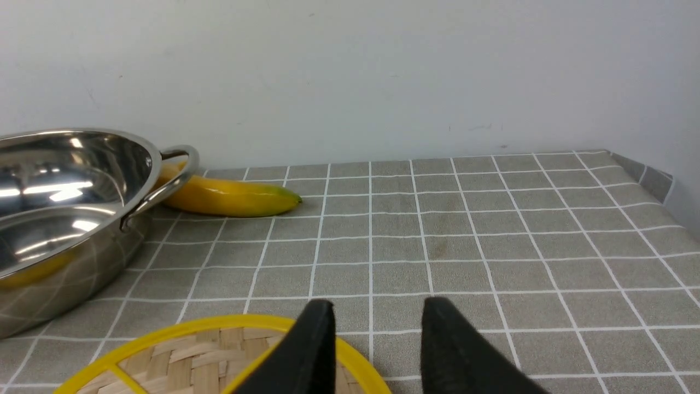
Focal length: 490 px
Nearer to camera: the spot at column 415, row 335, or the spot at column 230, row 123? Reply in plain English.
The spot at column 415, row 335 is nearer.

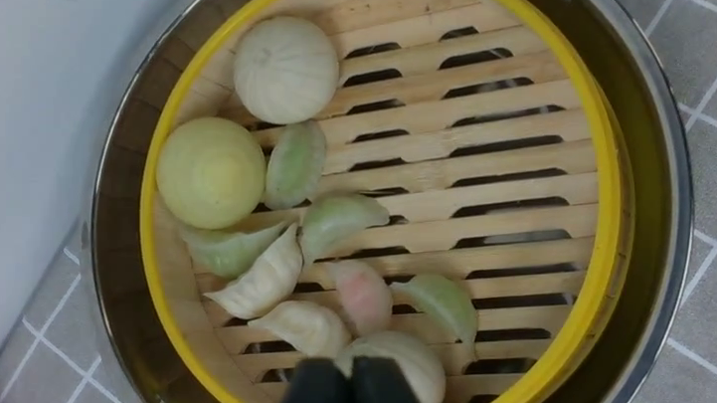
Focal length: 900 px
Nearer to camera: the spot at column 454, row 14, or the spot at column 37, row 237? Reply in plain English.
The spot at column 454, row 14 is nearer.

